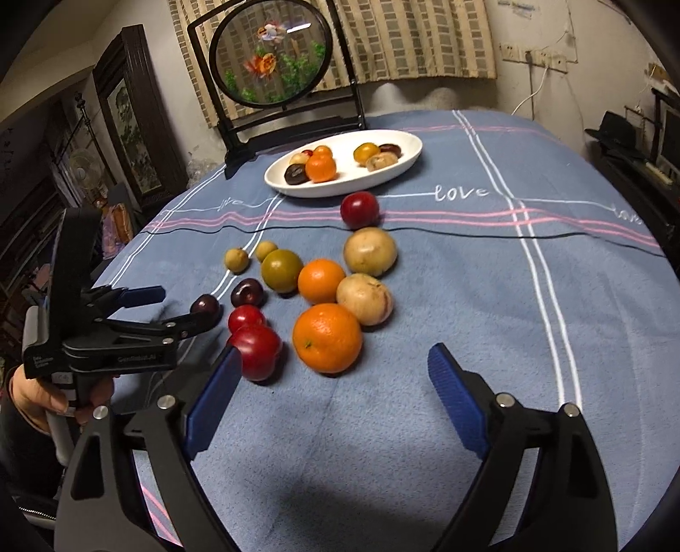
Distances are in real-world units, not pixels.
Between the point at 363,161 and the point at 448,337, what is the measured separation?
0.985ft

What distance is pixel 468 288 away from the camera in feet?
0.603

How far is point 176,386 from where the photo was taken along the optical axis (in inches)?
7.03

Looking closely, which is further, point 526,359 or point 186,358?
point 186,358

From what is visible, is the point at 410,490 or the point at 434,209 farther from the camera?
the point at 434,209

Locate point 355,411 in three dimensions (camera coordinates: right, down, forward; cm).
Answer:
(1.1, 8.1, 14.2)

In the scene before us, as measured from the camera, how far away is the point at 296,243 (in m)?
0.285

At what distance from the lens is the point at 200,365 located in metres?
0.193

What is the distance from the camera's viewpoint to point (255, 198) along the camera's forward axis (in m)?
0.405

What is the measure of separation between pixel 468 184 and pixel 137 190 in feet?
6.965

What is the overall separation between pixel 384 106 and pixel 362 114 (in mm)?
679

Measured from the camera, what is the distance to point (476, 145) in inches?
13.90

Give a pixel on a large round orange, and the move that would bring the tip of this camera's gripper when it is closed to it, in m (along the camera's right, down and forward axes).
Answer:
(327,337), offset (-0.006, -0.002, 0.018)

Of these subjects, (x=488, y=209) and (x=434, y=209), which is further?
(x=434, y=209)

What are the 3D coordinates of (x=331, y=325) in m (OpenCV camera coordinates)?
(-0.003, 0.028, 0.150)

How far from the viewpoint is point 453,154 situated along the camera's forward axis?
0.348m

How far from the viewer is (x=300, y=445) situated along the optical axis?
0.133 m

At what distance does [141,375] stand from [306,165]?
348mm
